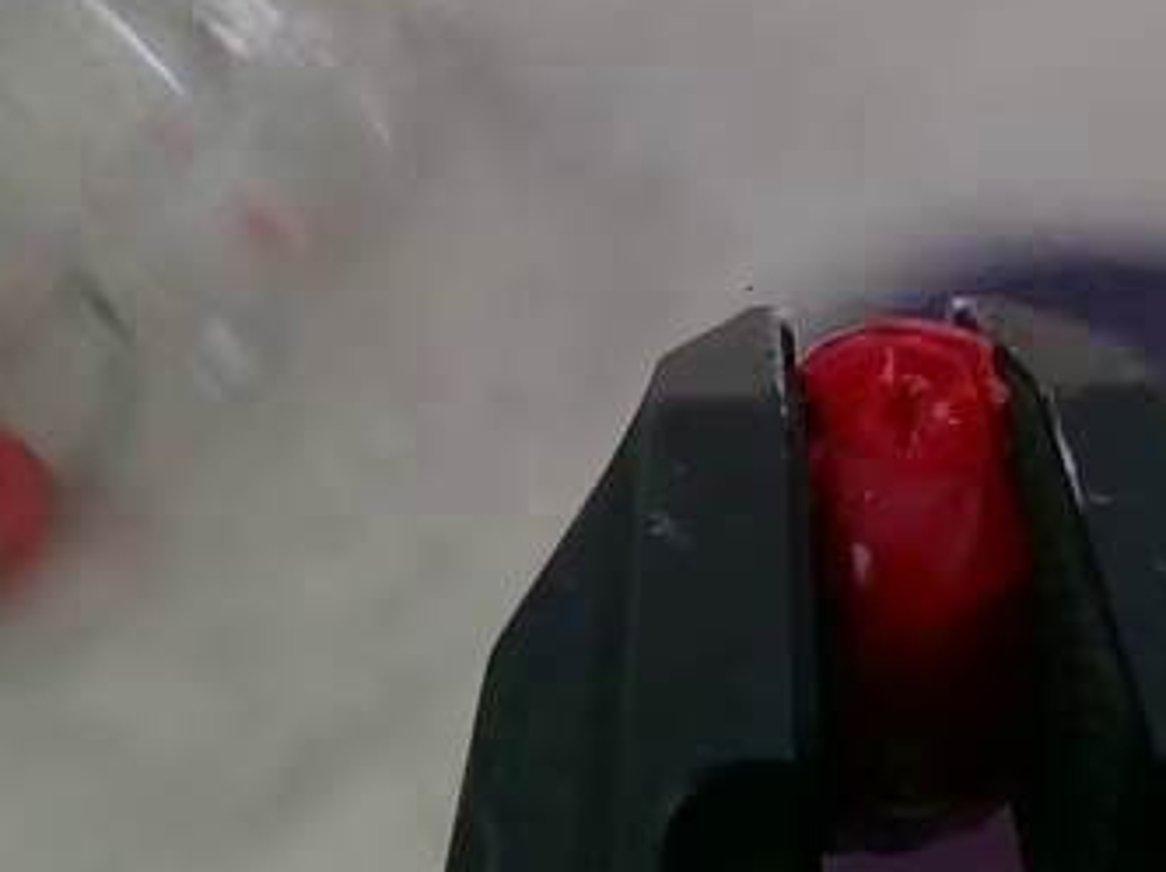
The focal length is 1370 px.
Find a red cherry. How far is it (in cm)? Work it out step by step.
Pixel: (919, 530)
Edge pixels: (906, 325), (940, 832)
Apparent span = √((940 - 906)² + (832 - 325)²) = 508 px
True span ≈ 2.8 cm
Depth = focal length · true span / apparent span = 1370 · 2.8 / 508 = 7.6 cm
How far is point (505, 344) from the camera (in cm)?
22.7
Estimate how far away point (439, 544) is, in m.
0.212
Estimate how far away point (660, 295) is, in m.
0.229
